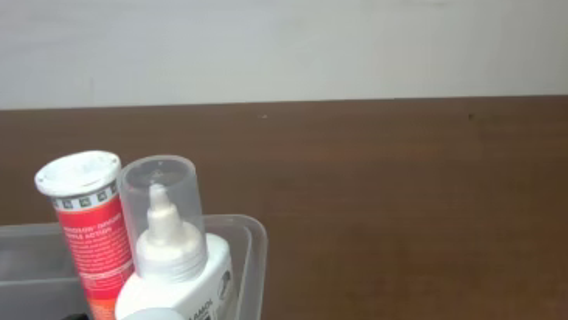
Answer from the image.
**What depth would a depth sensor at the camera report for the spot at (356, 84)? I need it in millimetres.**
612

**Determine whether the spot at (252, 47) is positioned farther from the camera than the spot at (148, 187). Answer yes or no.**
Yes

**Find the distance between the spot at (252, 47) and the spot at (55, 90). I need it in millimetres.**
262

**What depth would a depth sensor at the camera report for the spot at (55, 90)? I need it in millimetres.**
670

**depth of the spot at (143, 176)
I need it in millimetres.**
208

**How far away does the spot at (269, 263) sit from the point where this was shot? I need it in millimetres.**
375

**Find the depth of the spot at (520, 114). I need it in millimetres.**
542

